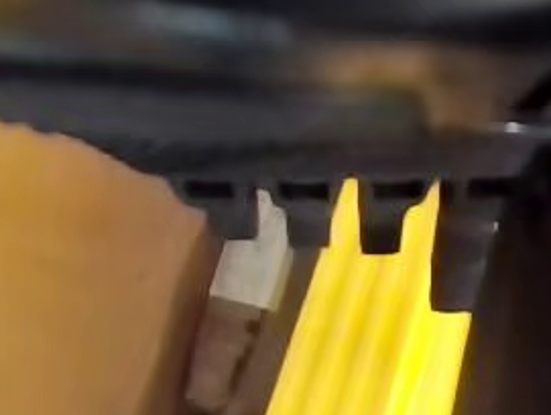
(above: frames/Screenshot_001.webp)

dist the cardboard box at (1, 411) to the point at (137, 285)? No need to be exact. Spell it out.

Sixteen centimetres.

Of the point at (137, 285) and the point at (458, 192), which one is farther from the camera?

The point at (137, 285).

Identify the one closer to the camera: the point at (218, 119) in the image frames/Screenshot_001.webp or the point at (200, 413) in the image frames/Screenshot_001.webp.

The point at (218, 119) in the image frames/Screenshot_001.webp.

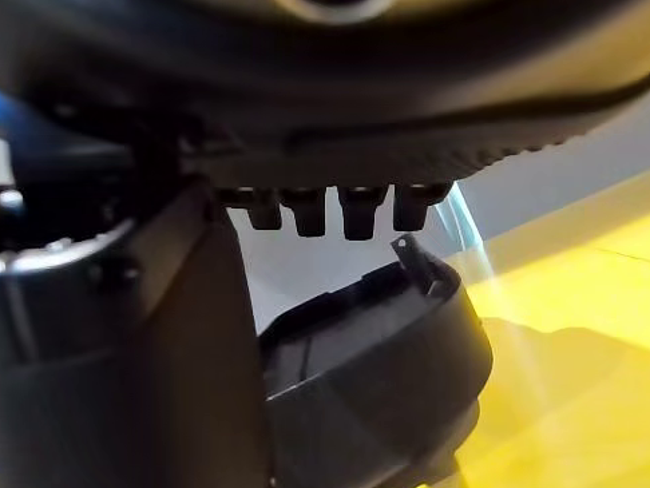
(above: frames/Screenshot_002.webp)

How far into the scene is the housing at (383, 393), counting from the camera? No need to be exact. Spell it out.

Twelve centimetres.

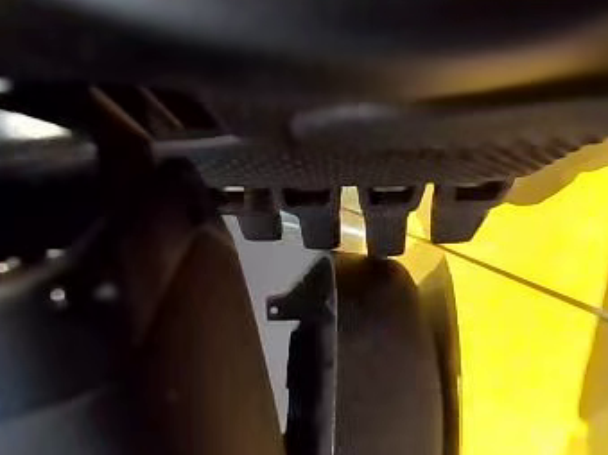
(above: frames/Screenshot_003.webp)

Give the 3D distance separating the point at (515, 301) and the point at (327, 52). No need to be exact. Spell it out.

Fourteen centimetres.

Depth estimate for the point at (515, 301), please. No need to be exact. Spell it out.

Seventeen centimetres.

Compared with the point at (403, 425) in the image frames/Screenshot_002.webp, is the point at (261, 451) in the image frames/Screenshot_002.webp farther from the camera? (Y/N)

N.

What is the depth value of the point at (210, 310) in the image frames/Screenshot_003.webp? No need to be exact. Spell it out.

Six centimetres.

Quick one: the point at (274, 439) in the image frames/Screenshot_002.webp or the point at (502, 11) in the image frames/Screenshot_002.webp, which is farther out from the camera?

The point at (274, 439) in the image frames/Screenshot_002.webp.

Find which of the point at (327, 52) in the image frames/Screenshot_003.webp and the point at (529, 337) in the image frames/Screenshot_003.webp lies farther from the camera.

The point at (529, 337) in the image frames/Screenshot_003.webp.

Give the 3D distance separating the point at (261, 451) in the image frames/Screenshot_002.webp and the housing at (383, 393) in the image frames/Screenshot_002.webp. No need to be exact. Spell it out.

Six centimetres.

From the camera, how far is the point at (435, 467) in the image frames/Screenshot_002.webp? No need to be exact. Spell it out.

Thirteen centimetres.

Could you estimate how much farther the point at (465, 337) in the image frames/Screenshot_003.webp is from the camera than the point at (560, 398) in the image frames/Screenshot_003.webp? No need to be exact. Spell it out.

Five centimetres.

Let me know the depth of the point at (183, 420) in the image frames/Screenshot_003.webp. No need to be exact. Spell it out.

Six centimetres.

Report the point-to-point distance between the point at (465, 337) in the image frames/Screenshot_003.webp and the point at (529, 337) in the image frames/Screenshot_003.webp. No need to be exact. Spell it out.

Three centimetres.

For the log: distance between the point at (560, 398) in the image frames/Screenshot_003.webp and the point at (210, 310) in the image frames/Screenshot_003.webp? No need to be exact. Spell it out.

Twelve centimetres.

